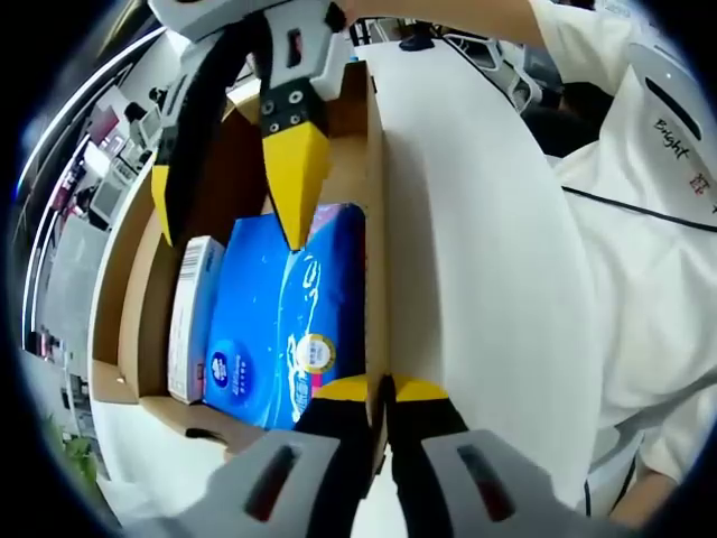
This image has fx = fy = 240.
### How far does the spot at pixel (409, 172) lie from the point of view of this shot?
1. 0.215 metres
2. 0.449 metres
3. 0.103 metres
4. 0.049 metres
1

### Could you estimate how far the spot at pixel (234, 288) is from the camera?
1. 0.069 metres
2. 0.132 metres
2

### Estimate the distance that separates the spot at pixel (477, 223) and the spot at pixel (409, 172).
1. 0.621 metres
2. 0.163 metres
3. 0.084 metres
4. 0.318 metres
3

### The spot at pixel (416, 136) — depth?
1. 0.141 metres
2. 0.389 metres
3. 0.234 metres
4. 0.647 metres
3

